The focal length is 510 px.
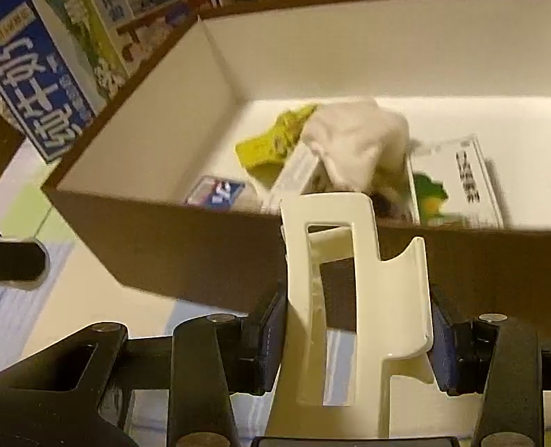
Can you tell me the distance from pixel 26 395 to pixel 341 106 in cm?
36.9

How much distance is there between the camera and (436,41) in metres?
0.405

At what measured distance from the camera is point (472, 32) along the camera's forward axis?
1.255 feet

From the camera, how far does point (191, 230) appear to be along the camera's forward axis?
0.297m

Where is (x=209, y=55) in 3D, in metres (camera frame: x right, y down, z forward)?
(-0.071, -0.169, 0.510)

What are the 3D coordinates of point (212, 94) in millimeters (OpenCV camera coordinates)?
(-67, -131, 523)

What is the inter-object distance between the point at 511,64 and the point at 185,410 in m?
0.415

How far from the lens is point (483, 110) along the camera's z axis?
0.422m

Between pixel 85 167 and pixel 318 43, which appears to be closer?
pixel 85 167

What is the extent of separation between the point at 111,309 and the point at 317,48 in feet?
0.972

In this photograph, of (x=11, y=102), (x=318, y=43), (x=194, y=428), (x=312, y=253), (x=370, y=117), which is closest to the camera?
(x=194, y=428)

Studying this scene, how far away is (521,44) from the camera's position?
371 mm

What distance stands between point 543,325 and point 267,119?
0.350 metres

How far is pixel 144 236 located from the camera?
33.2 centimetres

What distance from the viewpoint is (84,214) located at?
13.67 inches

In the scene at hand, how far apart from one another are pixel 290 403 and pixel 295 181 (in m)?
0.274

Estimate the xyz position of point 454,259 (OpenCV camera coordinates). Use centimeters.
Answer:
(8.0, 1.7, 22.7)

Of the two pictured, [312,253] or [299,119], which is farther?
[299,119]

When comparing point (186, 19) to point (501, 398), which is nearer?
point (501, 398)

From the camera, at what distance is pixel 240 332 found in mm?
109

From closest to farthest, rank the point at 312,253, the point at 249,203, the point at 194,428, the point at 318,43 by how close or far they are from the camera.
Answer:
1. the point at 194,428
2. the point at 312,253
3. the point at 249,203
4. the point at 318,43

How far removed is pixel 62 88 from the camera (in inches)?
21.82
